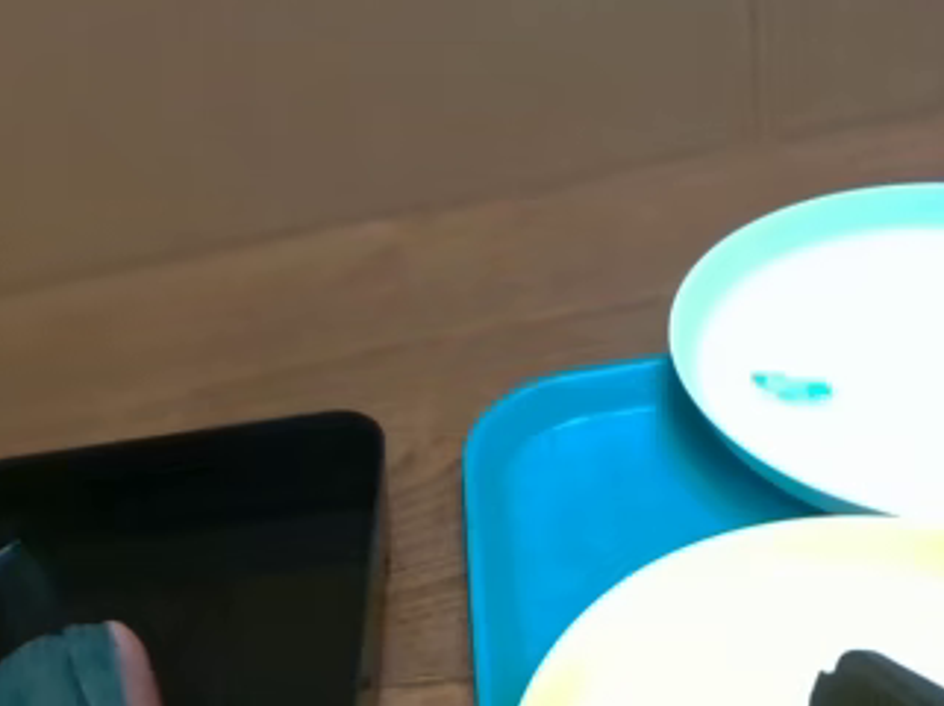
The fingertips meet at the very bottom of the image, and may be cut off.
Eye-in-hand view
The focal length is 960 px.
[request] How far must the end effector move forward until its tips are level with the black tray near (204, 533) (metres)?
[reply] 0.241 metres
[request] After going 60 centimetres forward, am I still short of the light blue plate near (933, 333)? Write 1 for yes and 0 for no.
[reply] 0
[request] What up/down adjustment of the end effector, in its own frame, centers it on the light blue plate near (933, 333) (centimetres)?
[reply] down 7.7 centimetres
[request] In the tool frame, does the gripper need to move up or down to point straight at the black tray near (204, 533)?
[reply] down
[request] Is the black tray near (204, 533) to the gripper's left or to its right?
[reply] left
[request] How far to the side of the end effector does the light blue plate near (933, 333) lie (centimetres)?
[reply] right 21.8 centimetres
